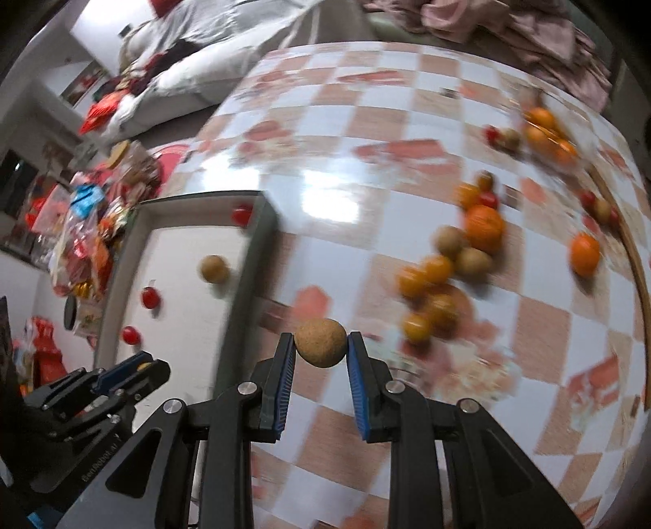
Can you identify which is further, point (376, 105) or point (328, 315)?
point (376, 105)

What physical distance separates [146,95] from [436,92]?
70.67 inches

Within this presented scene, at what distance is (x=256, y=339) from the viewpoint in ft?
0.667

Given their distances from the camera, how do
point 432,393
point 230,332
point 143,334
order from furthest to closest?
1. point 143,334
2. point 230,332
3. point 432,393

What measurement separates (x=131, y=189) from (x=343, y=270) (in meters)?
0.771

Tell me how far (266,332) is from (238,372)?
4.4 cm

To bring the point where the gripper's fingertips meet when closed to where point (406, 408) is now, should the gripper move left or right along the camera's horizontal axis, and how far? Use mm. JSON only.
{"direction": "right", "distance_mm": 24}

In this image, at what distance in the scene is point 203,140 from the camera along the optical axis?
1.058ft

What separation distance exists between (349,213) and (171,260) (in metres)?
0.206

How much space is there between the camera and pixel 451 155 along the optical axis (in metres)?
0.205

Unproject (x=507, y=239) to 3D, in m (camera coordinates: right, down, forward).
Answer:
(0.161, -0.032, 0.169)

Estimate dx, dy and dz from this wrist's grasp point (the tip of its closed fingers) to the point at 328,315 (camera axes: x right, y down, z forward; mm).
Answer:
(6, -7, 64)

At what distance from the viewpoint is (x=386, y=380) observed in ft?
0.262

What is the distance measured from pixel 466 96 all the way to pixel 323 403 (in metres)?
0.390

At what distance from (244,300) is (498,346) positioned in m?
0.206

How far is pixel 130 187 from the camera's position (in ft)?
1.940

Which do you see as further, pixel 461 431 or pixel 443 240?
pixel 443 240

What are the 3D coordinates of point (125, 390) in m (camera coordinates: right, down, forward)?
(-0.128, 0.074, 0.115)

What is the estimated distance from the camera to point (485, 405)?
13.9 cm

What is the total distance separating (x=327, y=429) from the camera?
16.7cm

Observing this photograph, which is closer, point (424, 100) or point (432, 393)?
point (432, 393)

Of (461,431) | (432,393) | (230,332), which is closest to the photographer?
(461,431)

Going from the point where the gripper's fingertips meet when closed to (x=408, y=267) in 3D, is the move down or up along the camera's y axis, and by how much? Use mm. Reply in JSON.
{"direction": "up", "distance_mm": 43}

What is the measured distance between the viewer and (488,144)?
19.7cm

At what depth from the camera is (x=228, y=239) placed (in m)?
0.240

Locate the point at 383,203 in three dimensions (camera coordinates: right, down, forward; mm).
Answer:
(57, -65, 209)

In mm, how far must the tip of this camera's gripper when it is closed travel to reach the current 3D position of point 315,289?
79
